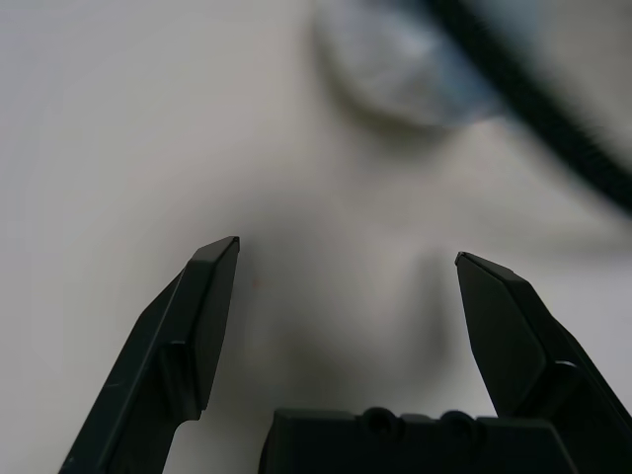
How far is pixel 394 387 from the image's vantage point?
5.58 inches

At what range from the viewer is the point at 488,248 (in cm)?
15.0

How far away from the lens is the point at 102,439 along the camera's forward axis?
0.060 m

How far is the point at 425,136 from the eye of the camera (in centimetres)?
15.8
